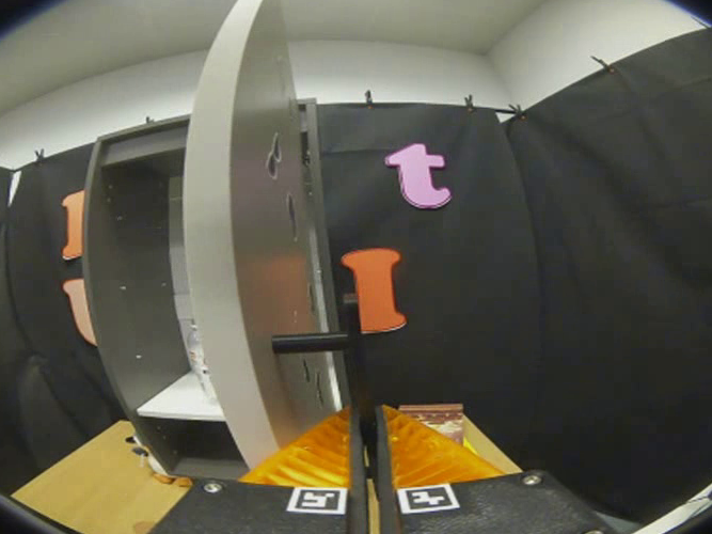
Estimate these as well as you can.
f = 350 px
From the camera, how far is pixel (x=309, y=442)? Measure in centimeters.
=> 8.9
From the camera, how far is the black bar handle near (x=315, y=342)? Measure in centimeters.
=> 10.0
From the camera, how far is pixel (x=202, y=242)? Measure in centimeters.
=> 7.5
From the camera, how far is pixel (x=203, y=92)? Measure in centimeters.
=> 7.4
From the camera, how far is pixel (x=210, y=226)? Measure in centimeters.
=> 7.5
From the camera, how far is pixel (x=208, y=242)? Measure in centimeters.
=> 7.5
